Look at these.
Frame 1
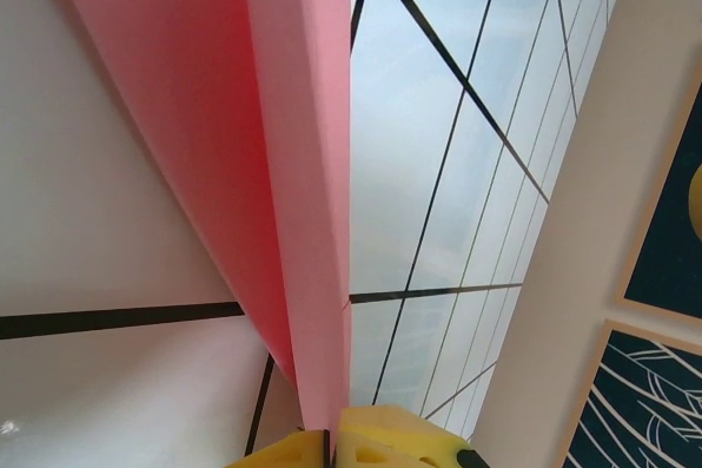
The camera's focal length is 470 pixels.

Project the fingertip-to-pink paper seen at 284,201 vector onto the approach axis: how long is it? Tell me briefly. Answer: The pink paper seen at 284,201: 30 millimetres.
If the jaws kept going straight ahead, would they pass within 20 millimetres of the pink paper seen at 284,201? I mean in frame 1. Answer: nope
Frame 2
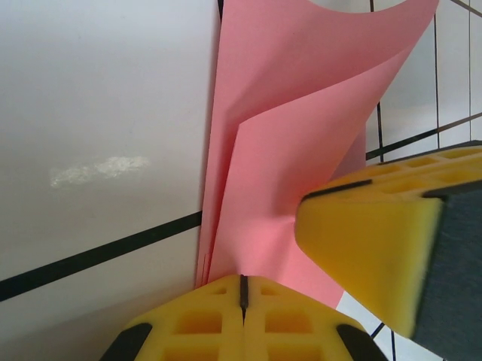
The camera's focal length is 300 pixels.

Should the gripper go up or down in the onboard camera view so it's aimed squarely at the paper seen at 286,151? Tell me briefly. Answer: Up, in the camera frame.
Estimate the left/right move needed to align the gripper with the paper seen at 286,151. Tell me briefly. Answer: I'd say 15 millimetres right.
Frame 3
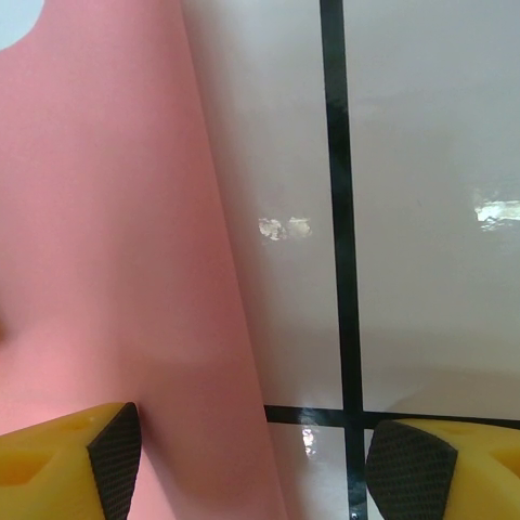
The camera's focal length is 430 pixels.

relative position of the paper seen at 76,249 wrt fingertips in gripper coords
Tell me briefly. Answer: 39 millimetres left, 36 millimetres up and 11 millimetres forward, gripper frame.
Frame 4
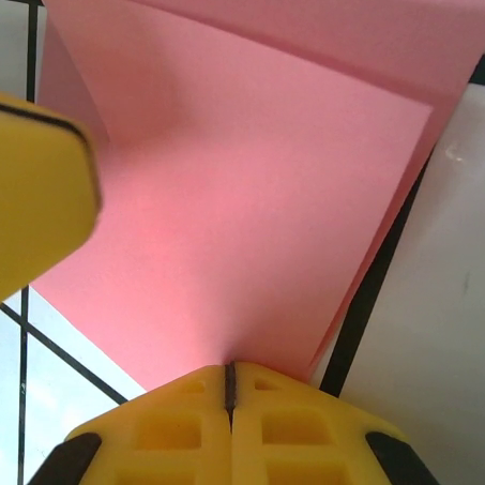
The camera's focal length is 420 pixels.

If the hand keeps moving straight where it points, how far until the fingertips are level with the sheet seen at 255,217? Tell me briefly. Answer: 8 millimetres from the fingertips.
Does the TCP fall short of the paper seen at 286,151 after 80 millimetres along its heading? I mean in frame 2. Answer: nope
